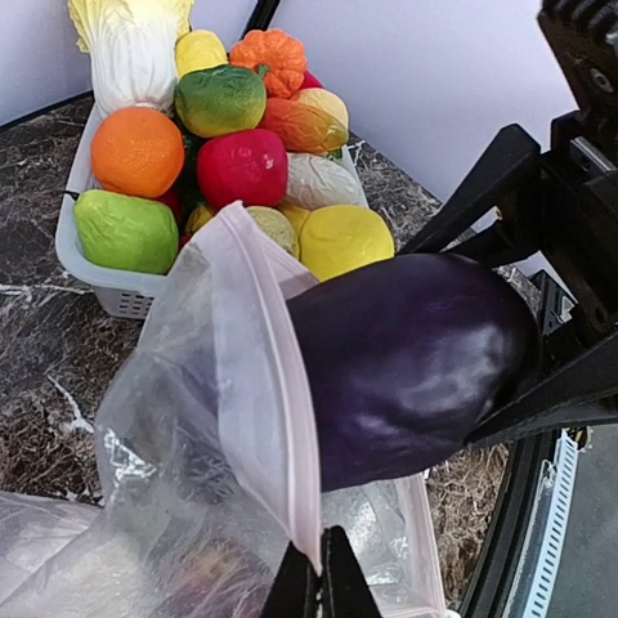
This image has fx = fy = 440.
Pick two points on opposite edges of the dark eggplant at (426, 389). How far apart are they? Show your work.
Physical size ≈ 6.6 cm
Edge pixels: (400, 257), (441, 462)
Size in the image = √((441 - 400)² + (462 - 257)²) = 209 px
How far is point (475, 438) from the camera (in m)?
0.13
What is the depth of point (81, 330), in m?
0.34
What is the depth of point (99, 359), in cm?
33.1
